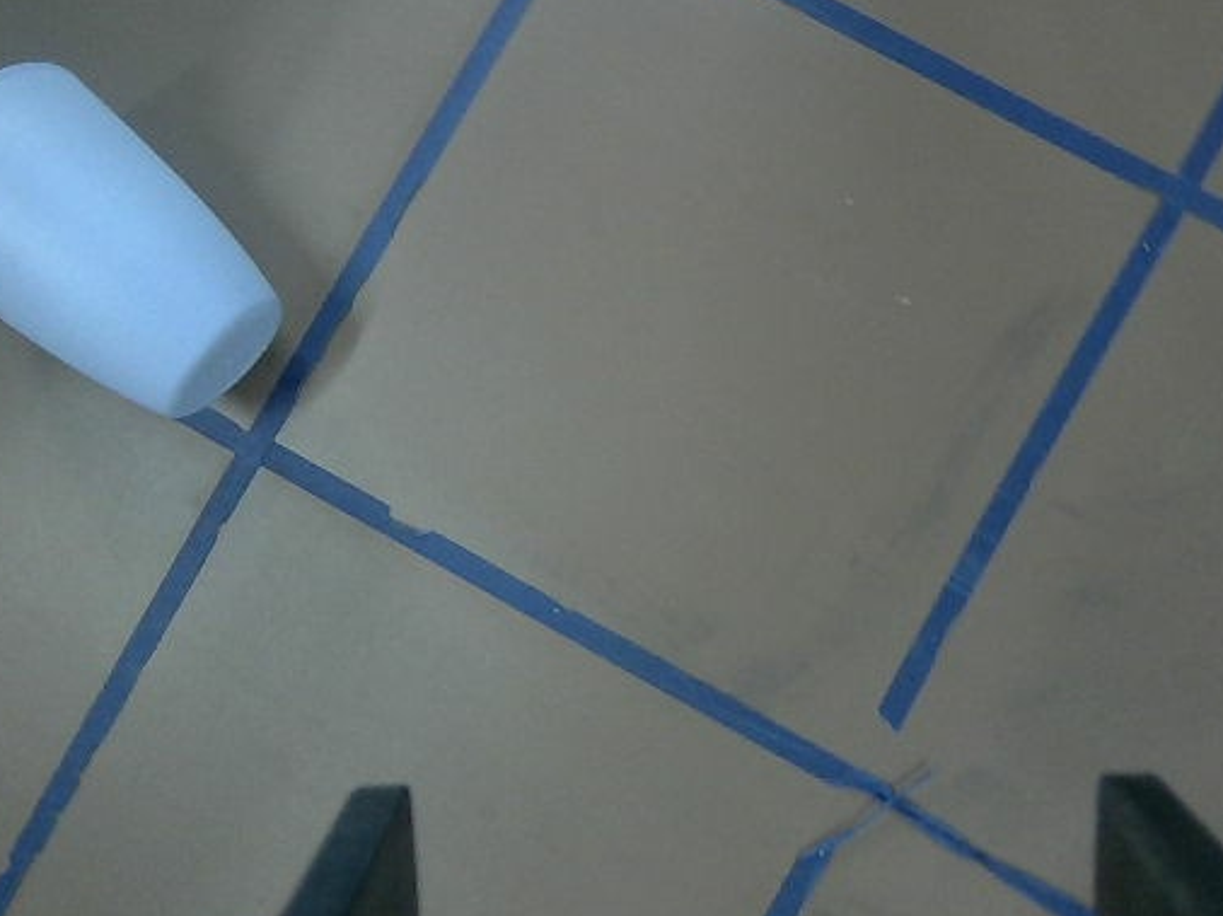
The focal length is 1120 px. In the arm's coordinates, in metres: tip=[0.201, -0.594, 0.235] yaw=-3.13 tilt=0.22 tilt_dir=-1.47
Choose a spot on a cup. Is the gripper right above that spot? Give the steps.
Cup: pixel (22, 187)
Going straight down, the gripper lands at: (721, 646)
Gap right in the image ≈ -0.208 m
Gap up in the image ≈ 0.146 m
Image right, in the arm's axes = (cos(yaw), sin(yaw)) = (cos(-3.13), sin(-3.13)) = (-1.000, -0.012)
Image up, in the arm's axes = (-sin(yaw), cos(yaw)) = (0.012, -1.000)
Move = gap right × image right + gap up × image up = -0.208 × (-1.000, -0.012) + 0.146 × (0.012, -1.000) = (0.210, -0.144) m
Goal = tip + move = (0.201, -0.594) + (0.210, -0.144) = (0.411, -0.738) m
Distance to move = √(0.210² + (-0.144)²) = 0.255 m
Lined up (within 0.02 m)? 0.255 ≥ 0.02, so no
